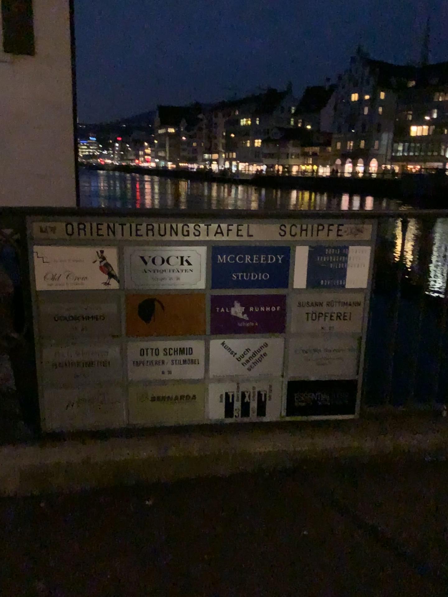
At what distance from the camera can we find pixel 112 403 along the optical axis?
212 cm

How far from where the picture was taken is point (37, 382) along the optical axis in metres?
2.07

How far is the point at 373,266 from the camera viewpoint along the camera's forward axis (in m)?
2.12

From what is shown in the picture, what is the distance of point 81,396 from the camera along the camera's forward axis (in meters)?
2.10

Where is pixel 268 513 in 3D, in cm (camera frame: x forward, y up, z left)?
(192, -86, -18)

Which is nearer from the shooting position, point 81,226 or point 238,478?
point 81,226

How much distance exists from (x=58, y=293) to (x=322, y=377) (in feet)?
3.92

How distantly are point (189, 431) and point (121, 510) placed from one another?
42cm

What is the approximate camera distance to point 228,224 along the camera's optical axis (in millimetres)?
2027

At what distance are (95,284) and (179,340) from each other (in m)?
0.42

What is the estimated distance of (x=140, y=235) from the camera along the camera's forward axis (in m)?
1.98

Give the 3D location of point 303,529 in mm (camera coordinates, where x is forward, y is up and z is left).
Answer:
(1836, -882, -298)

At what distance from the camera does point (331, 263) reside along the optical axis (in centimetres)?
209

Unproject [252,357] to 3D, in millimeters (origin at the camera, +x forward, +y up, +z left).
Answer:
(2154, -283, -126)

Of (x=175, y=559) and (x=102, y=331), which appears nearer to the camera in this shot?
(x=175, y=559)

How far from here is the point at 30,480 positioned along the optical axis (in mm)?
2061

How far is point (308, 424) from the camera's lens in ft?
7.46

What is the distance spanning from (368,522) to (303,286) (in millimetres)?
945

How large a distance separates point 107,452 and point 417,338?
4.87 feet

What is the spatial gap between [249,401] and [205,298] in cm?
53

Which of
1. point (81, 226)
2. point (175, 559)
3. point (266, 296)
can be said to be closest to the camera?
point (175, 559)

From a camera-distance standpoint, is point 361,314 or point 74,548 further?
point 361,314

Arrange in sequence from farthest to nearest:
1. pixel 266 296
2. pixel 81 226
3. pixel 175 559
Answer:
pixel 266 296
pixel 81 226
pixel 175 559
